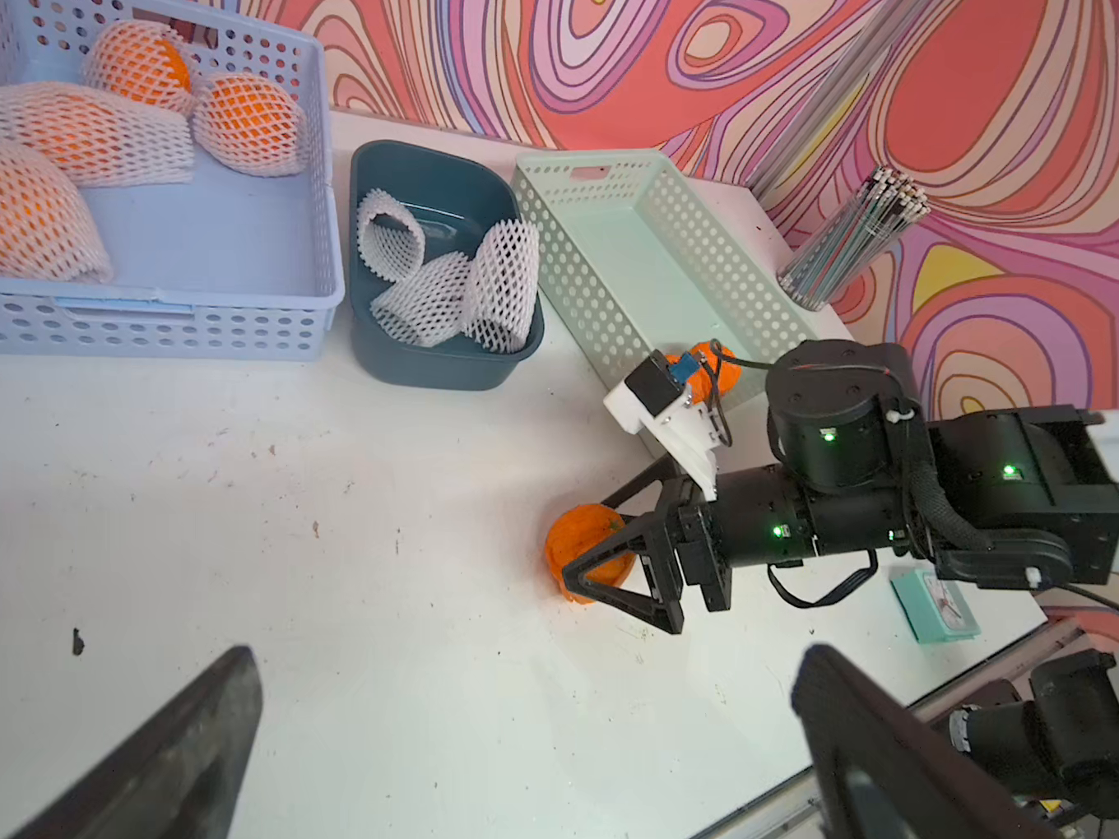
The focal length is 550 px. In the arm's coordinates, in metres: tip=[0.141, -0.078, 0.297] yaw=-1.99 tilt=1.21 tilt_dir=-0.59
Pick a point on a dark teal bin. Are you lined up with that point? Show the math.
Dark teal bin: at (434, 368)
Spot straight below the gripper: (310, 806)
Error right in the picture ≈ 0.024 m
Error up in the picture ≈ 0.257 m
Picture right, in the arm's axes = (cos(yaw), sin(yaw)) = (cos(-1.99), sin(-1.99)) = (-0.407, -0.913)
Picture up, in the arm's axes = (-sin(yaw), cos(yaw)) = (0.913, -0.407)
Move = error right * picture right + error up * picture up = 0.024 * (-0.407, -0.913) + 0.257 * (0.913, -0.407) = (0.225, -0.127) m
Target = tip + move = (0.141, -0.078) + (0.225, -0.127) = (0.366, -0.205) m
Length of the move = sqrt(0.225^2 + (-0.127)^2) = 0.258 m
Lined up (within 0.02 m)? 0.258 >= 0.02, so no
